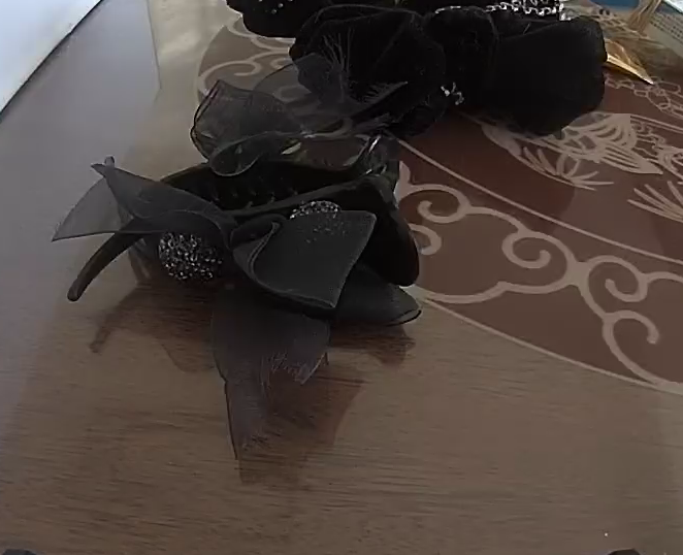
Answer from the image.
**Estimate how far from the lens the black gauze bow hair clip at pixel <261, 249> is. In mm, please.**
The camera is separated from the black gauze bow hair clip at pixel <261, 249> by 131 millimeters.

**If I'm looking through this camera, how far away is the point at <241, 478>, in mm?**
The point at <241, 478> lies at roughly 122 millimeters from the camera.

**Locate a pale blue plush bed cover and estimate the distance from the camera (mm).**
This image doesn't seem to have a pale blue plush bed cover in it.

